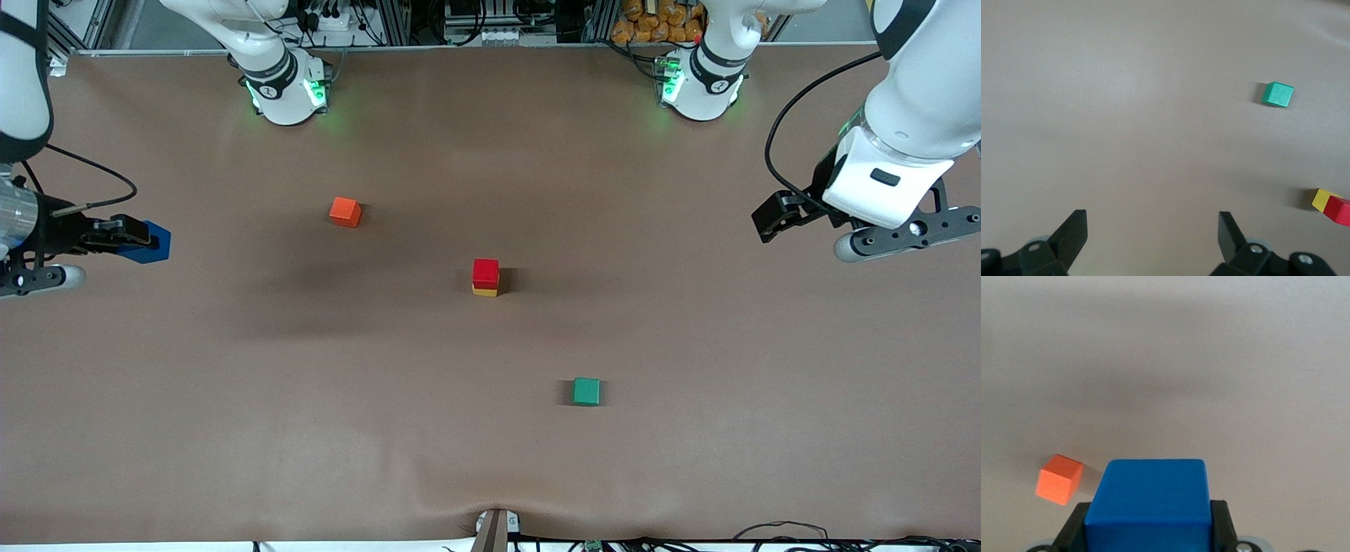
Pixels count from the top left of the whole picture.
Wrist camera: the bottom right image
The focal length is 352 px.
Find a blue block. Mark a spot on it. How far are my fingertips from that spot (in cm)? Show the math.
Where the fingertips would meet: pixel (1151, 517), depth ≈ 16.4 cm
Blue block: pixel (1145, 497), depth ≈ 14.4 cm
Ahead = object depth − fingertip depth = 14.4 − 16.4 = -2.0 cm
Right of the fingertips ≈ -0.1 cm
Down from the fingertips ≈ -1.5 cm
Straight-line distance = √(ahead² + right² + down²) = √((-2.0)² + (-0.1)² + (-1.5)²) = 2.5 cm
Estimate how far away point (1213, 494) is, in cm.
53.8
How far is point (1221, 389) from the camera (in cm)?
48.5
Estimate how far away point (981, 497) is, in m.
0.617
